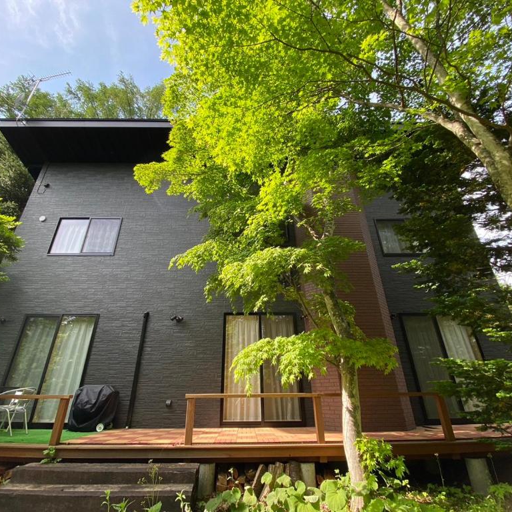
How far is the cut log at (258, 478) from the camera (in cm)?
319.0
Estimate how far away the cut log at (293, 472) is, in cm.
326.2
